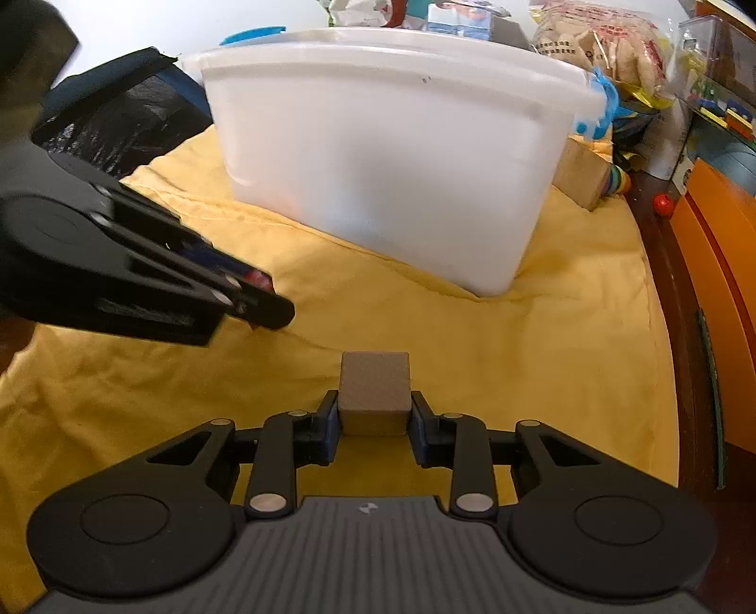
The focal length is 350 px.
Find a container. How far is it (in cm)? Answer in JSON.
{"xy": [392, 156], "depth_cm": 16.8}
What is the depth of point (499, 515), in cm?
5.4
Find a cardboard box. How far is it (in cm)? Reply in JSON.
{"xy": [584, 177], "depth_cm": 28.7}
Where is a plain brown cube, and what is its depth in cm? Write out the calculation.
Pixel: (374, 392)
Endpoints: (374, 352), (374, 436)
Span in pixels = 436 - 352 = 84 px
Actual span: about 3.2 cm
Distance = focal length * actual span / span in pixels = 350 * 3.2 / 84 = 13.3 cm
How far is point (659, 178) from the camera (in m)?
0.418
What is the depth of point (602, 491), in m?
0.053
